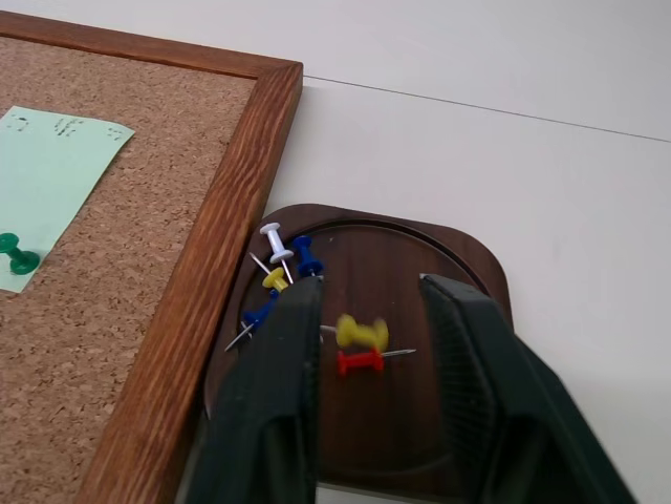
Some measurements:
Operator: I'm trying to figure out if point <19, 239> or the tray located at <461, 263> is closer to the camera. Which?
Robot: point <19, 239>
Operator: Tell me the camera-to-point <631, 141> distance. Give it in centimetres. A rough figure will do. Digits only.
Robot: 22
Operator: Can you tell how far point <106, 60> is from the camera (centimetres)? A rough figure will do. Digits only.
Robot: 19
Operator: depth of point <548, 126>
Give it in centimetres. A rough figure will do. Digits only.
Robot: 22
